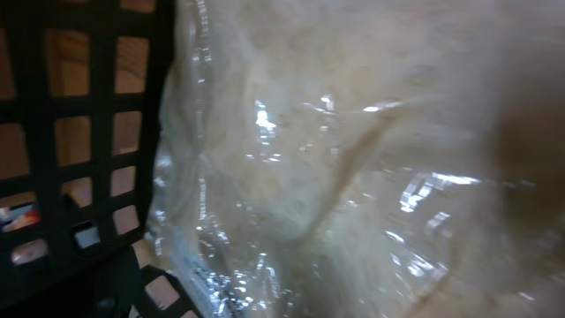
| depth at the point at (455, 253) | 8.6 cm |
| range to the point at (427, 244) | 9.0 cm |
| the point at (455, 253) to the point at (427, 244) straight line | 0.8 cm |
